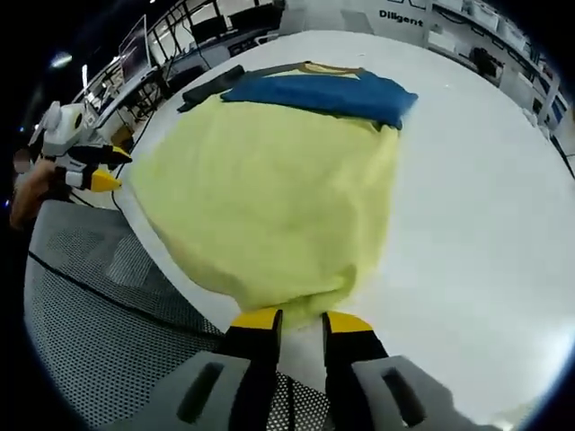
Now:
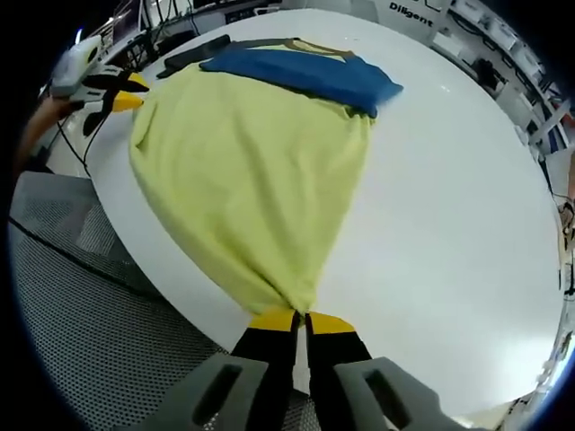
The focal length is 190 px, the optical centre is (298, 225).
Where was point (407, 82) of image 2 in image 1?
[419, 89]
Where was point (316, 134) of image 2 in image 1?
[347, 151]
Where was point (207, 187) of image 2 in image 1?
[246, 211]
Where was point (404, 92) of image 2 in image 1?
[420, 100]
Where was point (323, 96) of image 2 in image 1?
[348, 114]
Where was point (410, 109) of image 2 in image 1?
[429, 115]
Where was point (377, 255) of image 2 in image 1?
[422, 264]
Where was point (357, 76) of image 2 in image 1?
[374, 91]
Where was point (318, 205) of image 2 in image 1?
[359, 220]
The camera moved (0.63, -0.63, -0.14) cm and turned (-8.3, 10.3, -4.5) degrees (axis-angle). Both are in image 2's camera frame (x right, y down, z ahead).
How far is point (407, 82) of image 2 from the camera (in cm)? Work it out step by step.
In image 1: (419, 89)
Lens distortion: too large to triangulate
Depth ≈ 22.2 cm
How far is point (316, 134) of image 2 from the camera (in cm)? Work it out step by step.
In image 1: (347, 151)
Lens distortion: too large to triangulate
Depth ≈ 16.3 cm
